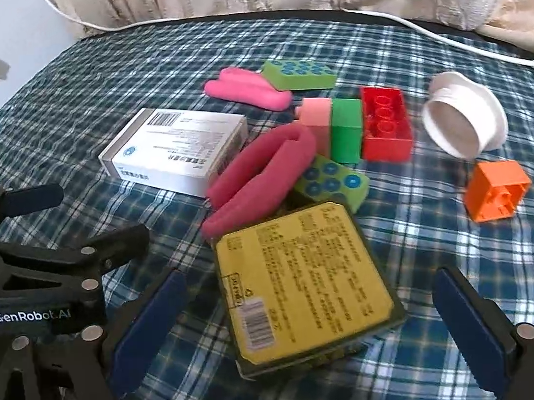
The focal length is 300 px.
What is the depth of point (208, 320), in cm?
13.2
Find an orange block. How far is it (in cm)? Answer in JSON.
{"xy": [496, 191], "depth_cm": 14.5}
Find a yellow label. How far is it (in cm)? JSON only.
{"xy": [305, 287], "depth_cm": 11.1}
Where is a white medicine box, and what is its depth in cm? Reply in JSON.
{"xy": [175, 149], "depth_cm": 18.6}
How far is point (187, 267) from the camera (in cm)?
15.2
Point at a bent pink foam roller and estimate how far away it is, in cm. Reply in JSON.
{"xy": [261, 179], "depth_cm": 14.2}
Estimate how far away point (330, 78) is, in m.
0.255
